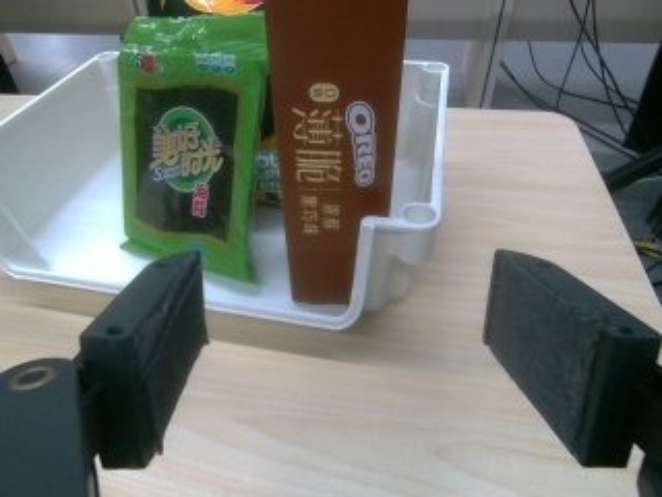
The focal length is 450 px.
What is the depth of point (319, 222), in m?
0.229
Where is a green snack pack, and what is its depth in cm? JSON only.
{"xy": [191, 61], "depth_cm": 25.4}
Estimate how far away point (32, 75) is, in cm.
216.7
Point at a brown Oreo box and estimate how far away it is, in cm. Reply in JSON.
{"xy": [334, 38], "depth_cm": 16.9}
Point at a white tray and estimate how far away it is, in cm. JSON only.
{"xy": [34, 177], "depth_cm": 32.8}
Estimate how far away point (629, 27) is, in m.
1.295
